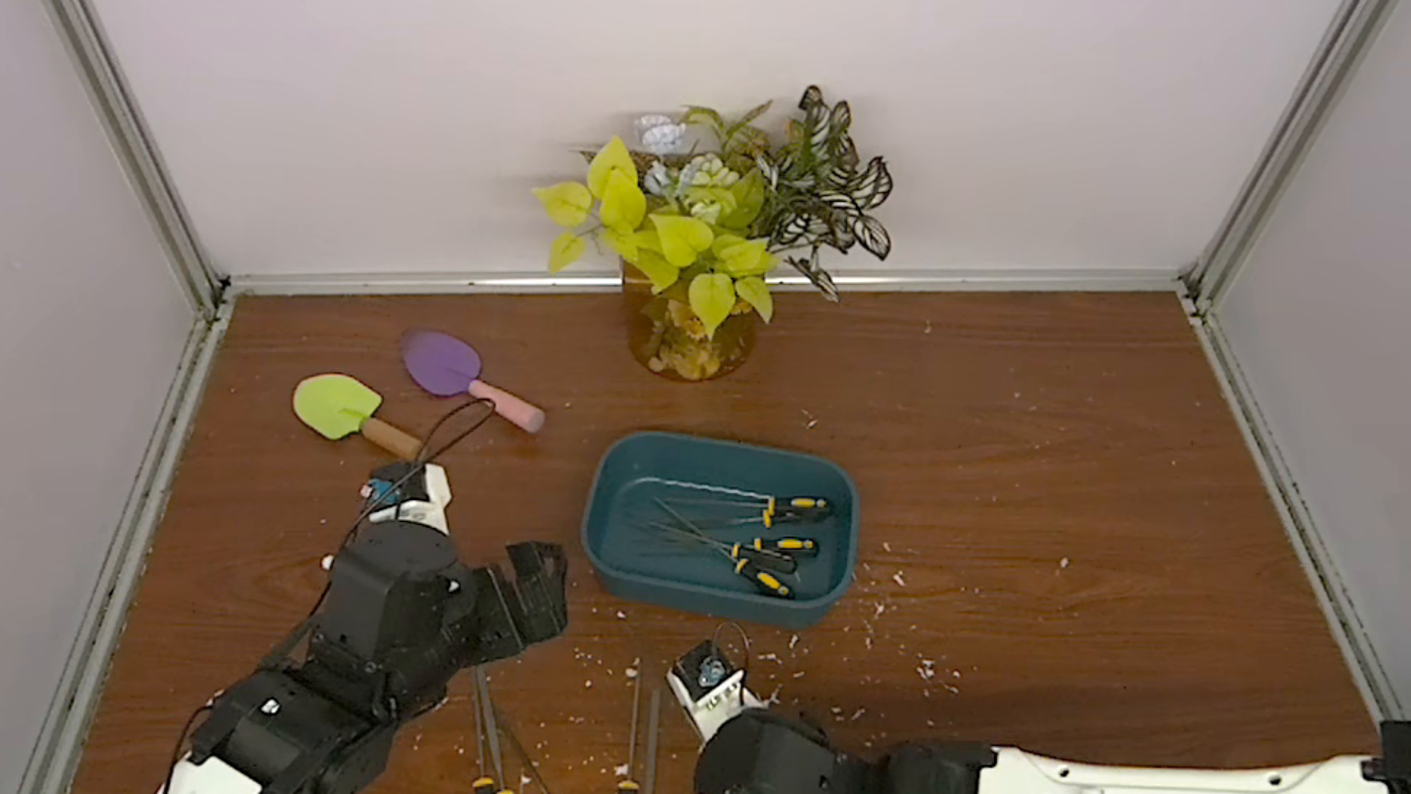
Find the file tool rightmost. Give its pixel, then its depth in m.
(792, 506), 1.010 m
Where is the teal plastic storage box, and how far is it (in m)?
(737, 537), 1.009 m
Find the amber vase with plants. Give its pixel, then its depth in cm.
(692, 298), 96.5 cm
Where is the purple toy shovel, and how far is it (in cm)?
(442, 364), 117.1 cm
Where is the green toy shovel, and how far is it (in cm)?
(334, 406), 113.4 cm
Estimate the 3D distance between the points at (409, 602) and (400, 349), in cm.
62.9
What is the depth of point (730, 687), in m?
0.70
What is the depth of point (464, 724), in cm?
90.5
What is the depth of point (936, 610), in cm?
97.3
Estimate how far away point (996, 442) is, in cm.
110.2
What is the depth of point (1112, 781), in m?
0.52
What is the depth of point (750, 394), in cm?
115.8
